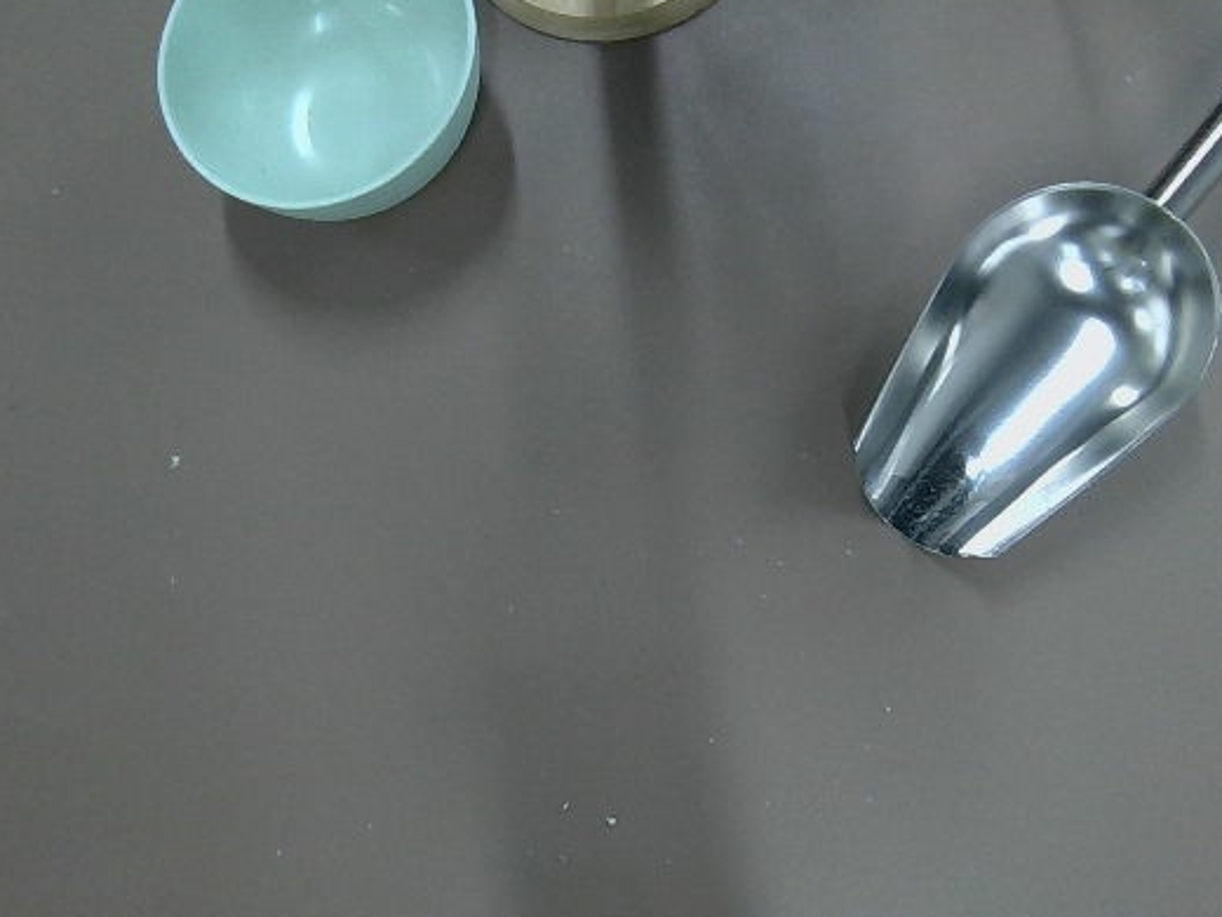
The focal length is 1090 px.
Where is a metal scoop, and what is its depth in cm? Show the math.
Position in the image: (1063, 337)
Endpoints: (1051, 189), (1206, 365)
Size in the image = √((1206 − 1051)² + (365 − 189)²) = 235 px
Physical size ≈ 8.6 cm
Distance = focal length × physical size ÷ size in the image = 1090 × 8.6 ÷ 235 = 39.9 cm
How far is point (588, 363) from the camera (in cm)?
46.1
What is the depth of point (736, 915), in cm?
42.2
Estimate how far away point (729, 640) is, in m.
0.437
